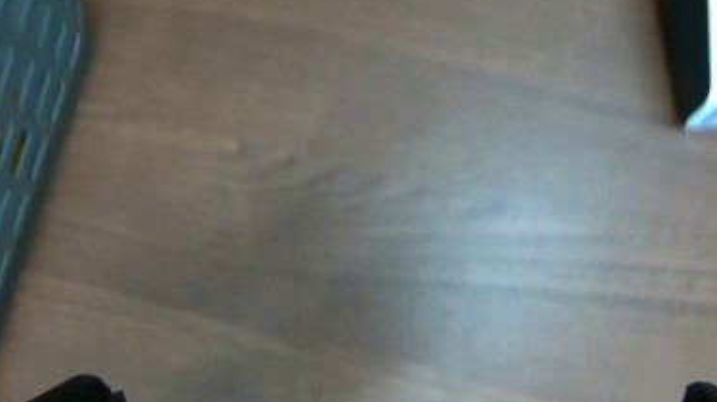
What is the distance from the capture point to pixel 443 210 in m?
0.424

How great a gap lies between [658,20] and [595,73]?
0.062 m

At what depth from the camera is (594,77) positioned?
1.412 ft

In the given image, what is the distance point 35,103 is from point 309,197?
175 mm

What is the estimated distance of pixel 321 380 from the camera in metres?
0.416

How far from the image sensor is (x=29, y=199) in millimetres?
393

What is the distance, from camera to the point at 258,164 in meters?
0.432

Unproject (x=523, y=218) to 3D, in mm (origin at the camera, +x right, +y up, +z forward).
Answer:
(114, -12, 422)

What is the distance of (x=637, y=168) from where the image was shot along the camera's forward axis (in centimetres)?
42.3

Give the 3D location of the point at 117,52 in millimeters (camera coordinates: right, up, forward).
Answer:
(-170, 105, 444)

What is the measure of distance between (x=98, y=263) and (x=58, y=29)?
15.5 centimetres

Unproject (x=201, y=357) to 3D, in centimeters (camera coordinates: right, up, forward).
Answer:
(-10.5, -10.4, 42.0)

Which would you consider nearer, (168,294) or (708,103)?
(708,103)

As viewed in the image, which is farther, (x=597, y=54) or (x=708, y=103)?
(x=597, y=54)

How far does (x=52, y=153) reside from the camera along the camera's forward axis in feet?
1.400

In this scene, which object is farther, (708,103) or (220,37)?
(220,37)

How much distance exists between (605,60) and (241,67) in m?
0.258

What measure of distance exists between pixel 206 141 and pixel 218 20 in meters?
0.088

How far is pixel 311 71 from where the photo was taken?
438 mm

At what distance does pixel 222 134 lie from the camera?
43.5cm

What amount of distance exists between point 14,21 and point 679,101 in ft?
1.368
